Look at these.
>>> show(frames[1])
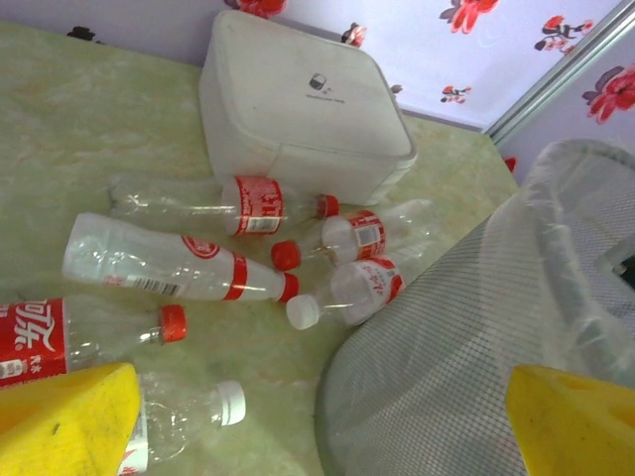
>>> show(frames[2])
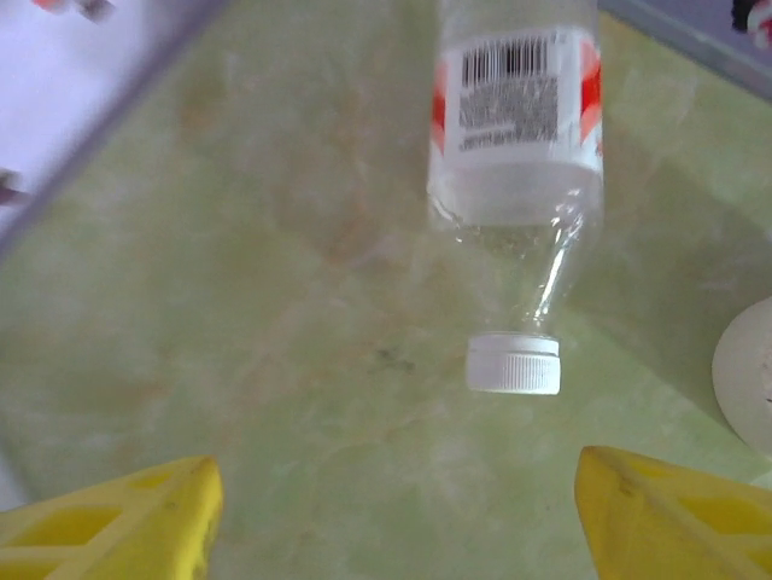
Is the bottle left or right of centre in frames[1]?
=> left
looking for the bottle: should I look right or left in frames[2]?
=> right
